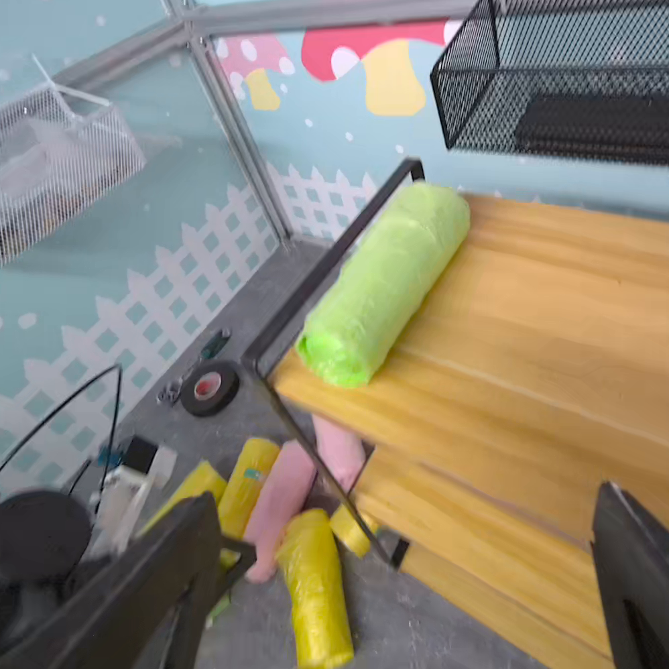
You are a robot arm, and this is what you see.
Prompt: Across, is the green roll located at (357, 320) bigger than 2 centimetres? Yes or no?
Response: Yes

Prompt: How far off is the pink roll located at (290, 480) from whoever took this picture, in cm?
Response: 56.1 centimetres

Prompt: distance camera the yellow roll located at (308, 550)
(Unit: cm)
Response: 49.5 centimetres

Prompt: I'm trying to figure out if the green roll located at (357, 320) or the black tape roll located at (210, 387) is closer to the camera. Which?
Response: The green roll

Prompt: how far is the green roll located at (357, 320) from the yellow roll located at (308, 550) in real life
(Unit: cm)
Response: 37.2 centimetres

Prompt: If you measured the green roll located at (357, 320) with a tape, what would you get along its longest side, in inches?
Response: 5.5 inches

